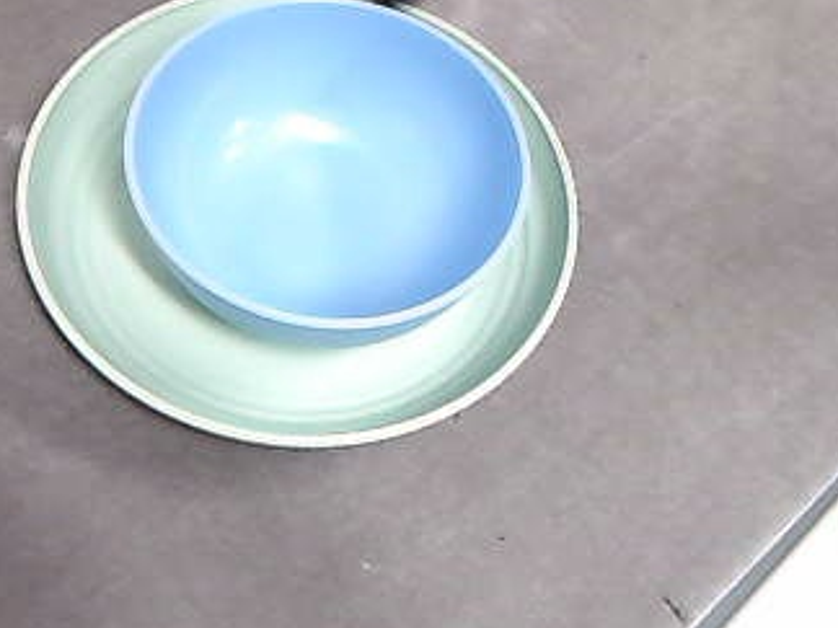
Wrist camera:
Sliding the green plate at column 231, row 383 over to the blue bowl at column 329, row 156 would move it in the image in this vertical direction: up.
The sideways direction that takes the gripper away from the green plate at column 231, row 383 is right.
Horizontally, the gripper falls on this side of the blue bowl at column 329, row 156 in the photo: right
